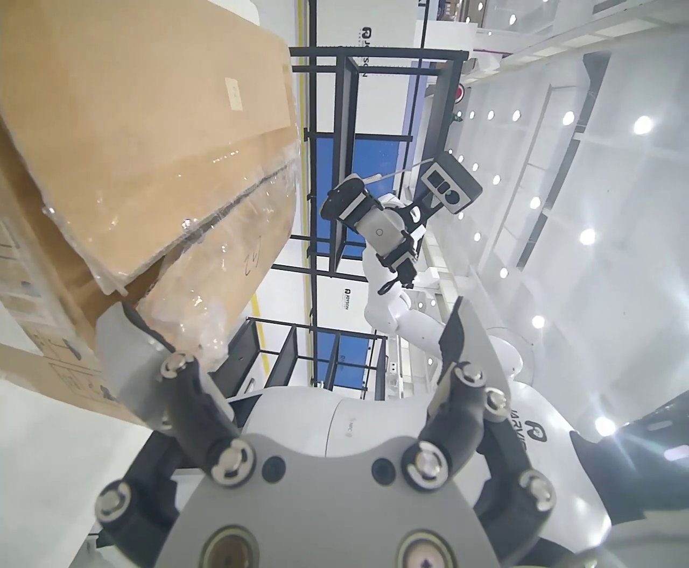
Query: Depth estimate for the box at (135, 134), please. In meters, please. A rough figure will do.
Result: It's about 0.12 m away.
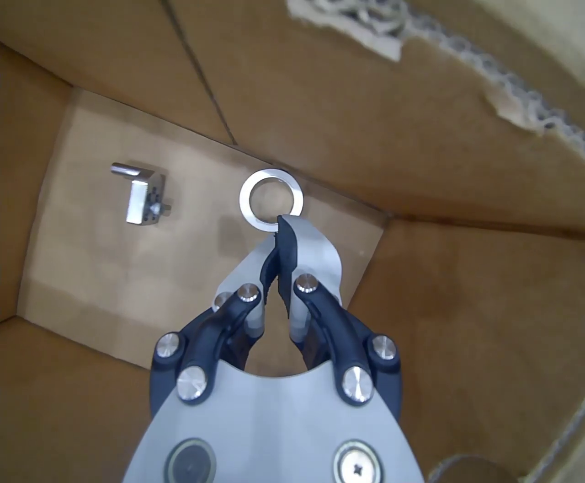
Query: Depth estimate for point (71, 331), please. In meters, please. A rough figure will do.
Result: It's about 0.19 m away.
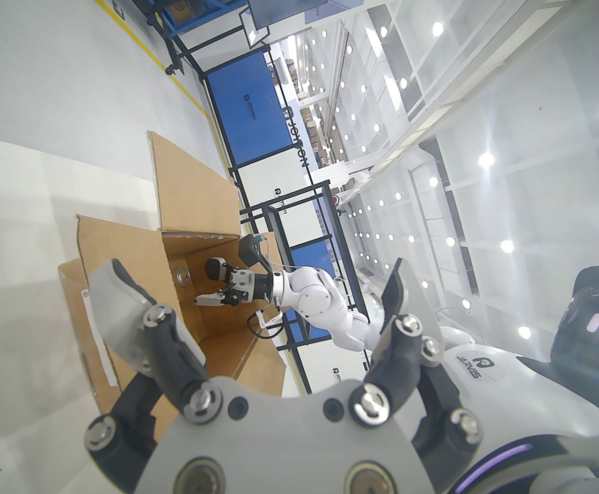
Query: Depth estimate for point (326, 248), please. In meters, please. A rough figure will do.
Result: It's about 3.34 m away.
